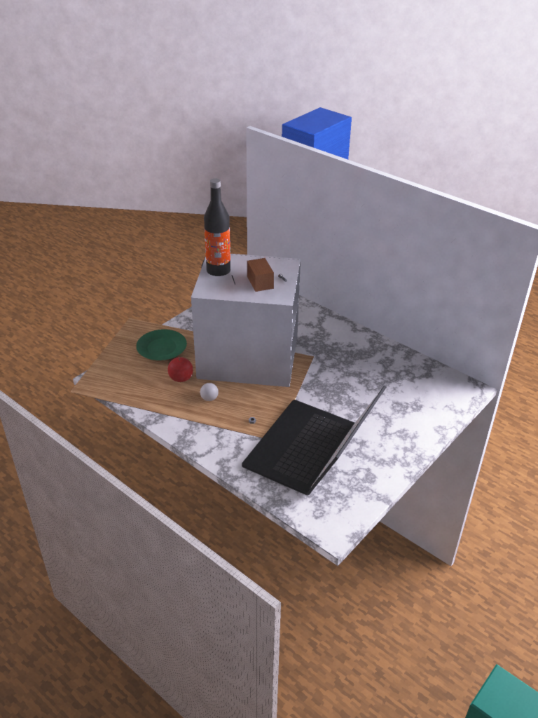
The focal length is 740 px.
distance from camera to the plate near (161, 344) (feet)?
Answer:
It's roughly 8.3 feet from the lens.
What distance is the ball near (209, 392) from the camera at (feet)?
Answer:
The camera is 7.5 feet from the ball near (209, 392).
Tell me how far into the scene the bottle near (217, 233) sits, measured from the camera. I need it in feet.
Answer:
Around 7.2 feet.
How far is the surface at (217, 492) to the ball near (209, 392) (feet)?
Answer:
Somewhere around 3.6 feet.
